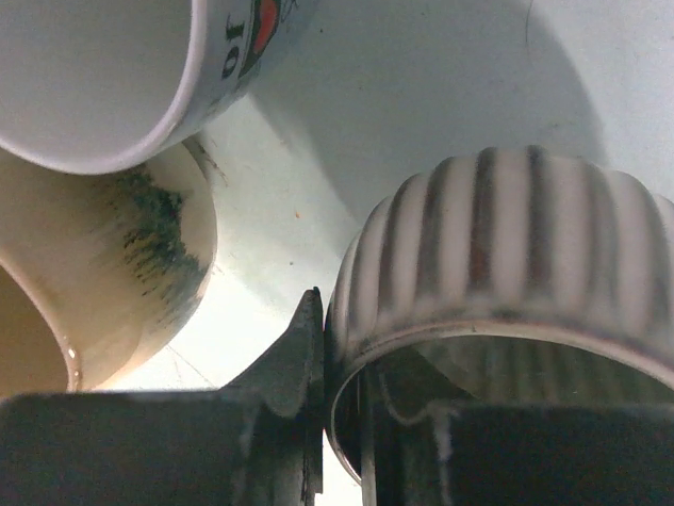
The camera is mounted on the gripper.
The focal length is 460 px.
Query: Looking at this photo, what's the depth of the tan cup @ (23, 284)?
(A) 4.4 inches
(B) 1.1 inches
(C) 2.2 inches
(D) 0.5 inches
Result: (A)
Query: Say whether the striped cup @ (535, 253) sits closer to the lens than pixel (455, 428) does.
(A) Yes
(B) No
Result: (B)
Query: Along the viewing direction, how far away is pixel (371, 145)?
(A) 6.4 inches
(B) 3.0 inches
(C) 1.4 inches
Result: (A)
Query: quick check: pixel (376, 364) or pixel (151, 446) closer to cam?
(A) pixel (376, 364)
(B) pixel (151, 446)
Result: (B)
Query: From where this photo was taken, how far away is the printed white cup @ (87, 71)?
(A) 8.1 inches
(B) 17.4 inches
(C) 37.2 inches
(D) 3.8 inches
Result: (D)
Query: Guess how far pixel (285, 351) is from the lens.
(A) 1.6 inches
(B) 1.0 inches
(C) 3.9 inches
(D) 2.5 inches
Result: (C)
